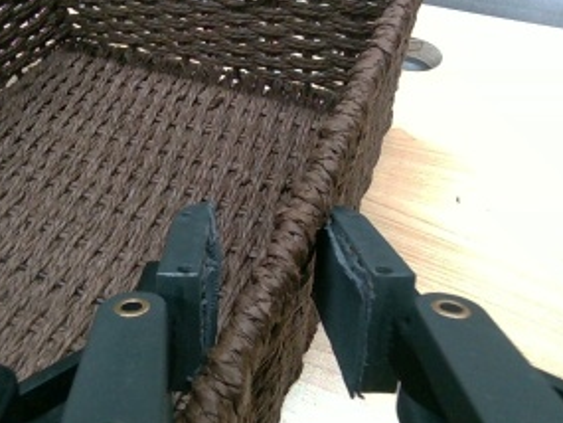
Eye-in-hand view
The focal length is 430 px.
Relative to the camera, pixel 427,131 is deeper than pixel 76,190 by 2.5in.
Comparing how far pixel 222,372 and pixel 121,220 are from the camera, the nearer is pixel 222,372.
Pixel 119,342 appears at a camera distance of 2.3in.
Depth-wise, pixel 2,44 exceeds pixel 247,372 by 7.6in.
